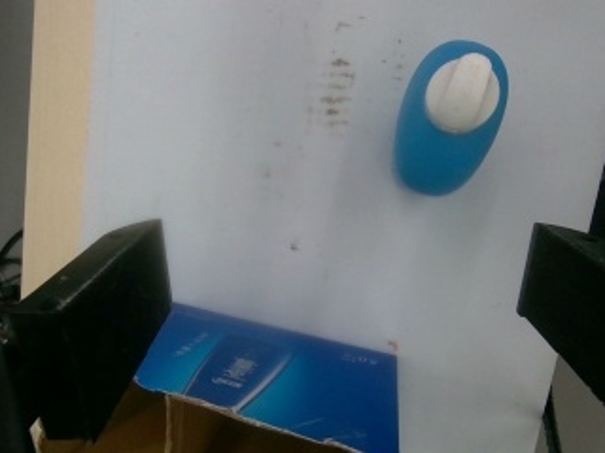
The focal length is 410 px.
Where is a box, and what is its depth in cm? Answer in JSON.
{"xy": [280, 378], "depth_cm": 31.6}
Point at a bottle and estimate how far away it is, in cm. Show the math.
Position in the image: (450, 112)
Opposite edges: (403, 99), (494, 136)
Apparent size = √((494 - 403)² + (136 - 99)²) = 98 px
Physical size ≈ 4.9 cm
Distance = focal length × physical size / apparent size = 410 × 4.9 / 98 = 20.5 cm
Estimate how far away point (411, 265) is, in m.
0.39
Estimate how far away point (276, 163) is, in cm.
40.2
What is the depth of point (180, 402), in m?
0.29
